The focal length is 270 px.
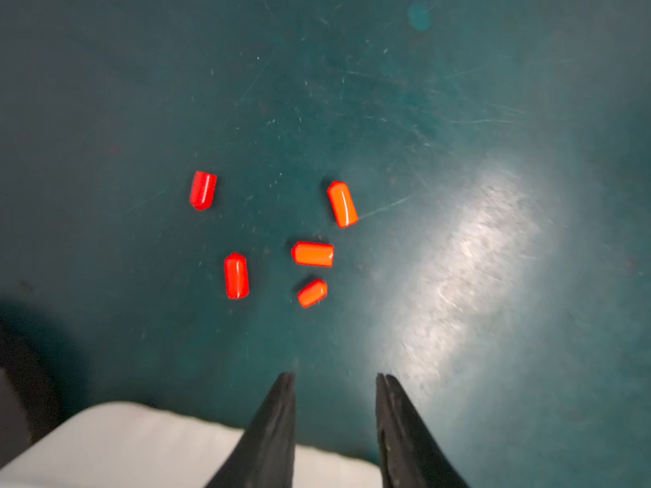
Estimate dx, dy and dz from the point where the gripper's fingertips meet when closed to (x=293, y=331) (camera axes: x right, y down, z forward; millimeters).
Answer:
(-24, 2, 73)

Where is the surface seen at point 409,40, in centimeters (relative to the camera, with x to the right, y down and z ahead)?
(4.7, -10.7, 14.9)

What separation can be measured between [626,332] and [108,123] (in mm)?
341

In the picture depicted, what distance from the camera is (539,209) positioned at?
0.534 feet

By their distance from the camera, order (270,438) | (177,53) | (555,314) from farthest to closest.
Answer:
(555,314)
(177,53)
(270,438)

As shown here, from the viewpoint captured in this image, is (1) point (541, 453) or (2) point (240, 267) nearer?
(2) point (240, 267)

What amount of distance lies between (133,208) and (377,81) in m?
0.152

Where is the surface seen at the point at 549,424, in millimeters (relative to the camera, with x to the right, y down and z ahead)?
(155, 117, 183)

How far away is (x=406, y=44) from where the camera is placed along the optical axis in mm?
149

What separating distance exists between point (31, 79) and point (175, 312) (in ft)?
0.445

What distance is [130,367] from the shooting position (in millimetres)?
169

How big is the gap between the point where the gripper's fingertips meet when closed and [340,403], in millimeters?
92

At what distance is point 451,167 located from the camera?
158 millimetres

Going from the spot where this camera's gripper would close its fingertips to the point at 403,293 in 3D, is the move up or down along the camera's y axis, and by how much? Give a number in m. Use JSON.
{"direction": "up", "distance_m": 0.020}

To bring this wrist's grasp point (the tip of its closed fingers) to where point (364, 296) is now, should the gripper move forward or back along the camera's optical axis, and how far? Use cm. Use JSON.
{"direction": "forward", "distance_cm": 7.1}

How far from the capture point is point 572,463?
187 millimetres

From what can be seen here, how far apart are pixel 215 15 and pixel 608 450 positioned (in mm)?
364

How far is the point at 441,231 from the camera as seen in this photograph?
16.3cm

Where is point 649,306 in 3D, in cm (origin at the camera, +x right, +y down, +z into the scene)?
(21.8, 3.9, 17.3)

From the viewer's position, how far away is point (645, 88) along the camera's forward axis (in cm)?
15.4

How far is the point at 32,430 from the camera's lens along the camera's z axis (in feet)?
0.538

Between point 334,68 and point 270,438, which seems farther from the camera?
point 334,68

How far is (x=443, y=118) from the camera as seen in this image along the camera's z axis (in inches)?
6.08

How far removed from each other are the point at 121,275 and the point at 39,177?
0.063 meters

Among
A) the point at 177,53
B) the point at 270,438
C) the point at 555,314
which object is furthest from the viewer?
the point at 555,314

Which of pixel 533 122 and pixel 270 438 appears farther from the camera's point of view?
pixel 533 122

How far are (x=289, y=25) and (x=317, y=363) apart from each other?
0.183 metres
